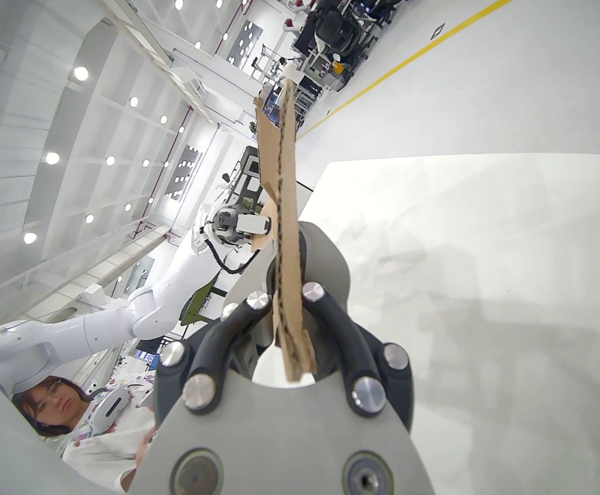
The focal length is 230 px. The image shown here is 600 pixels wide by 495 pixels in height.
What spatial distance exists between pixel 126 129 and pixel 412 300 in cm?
605.6

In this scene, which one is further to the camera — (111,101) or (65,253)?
(65,253)

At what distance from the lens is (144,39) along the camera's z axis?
3.21m

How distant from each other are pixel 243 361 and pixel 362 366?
39 mm

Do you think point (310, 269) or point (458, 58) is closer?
point (310, 269)

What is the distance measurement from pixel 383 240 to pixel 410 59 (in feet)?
5.41

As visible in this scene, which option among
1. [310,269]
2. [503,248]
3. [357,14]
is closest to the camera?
[310,269]

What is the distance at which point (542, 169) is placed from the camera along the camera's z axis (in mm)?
165

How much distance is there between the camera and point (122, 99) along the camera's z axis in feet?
13.09

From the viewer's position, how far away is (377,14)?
6.517 ft

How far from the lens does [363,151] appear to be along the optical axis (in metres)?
1.47

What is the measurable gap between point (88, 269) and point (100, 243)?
655mm

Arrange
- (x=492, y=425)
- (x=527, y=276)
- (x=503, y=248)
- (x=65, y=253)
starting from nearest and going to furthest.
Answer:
(x=492, y=425) < (x=527, y=276) < (x=503, y=248) < (x=65, y=253)

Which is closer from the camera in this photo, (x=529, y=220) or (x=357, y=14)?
(x=529, y=220)

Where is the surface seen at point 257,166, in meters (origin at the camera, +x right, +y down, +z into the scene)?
(-0.059, -0.097, 0.322)

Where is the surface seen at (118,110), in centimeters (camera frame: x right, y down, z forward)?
(-344.3, -233.6, 405.9)

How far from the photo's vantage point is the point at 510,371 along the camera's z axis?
134mm

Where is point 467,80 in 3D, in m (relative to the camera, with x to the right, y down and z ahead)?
(0.728, -0.657, 0.910)

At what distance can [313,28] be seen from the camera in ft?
7.21

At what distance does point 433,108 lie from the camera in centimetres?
103.3

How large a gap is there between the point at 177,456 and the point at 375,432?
4.7 centimetres

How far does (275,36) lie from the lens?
4.03 metres

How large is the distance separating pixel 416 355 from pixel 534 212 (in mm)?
153
